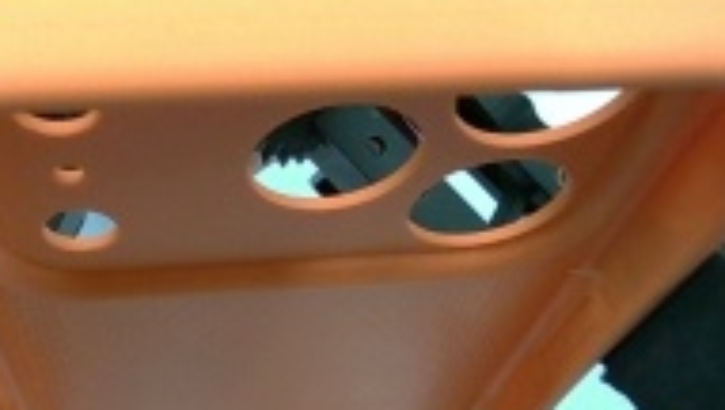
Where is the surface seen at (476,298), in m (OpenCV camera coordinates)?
(0.011, 0.010, 0.090)

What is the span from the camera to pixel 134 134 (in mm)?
60

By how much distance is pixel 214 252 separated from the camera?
0.078 meters

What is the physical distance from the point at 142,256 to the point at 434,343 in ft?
0.120

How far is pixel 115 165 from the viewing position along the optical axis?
0.063m

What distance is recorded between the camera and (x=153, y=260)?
0.077m

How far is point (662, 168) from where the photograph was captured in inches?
2.99

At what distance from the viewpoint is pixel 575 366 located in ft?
0.313

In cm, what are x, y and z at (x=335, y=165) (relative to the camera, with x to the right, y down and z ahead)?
(-0.5, -0.7, 15.0)

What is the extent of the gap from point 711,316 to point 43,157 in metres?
0.064

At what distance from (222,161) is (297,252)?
18 millimetres

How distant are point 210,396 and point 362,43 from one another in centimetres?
6.1

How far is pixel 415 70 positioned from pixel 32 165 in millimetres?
31

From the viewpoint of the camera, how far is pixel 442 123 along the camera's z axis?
6.6cm

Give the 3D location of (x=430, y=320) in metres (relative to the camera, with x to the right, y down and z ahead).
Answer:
(0.007, 0.012, 0.092)

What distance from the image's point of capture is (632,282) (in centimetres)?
8.4

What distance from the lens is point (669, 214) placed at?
0.253ft

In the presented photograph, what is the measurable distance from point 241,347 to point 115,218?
0.088 feet

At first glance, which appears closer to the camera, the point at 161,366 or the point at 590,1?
the point at 590,1

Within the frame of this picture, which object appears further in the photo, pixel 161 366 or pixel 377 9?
pixel 161 366
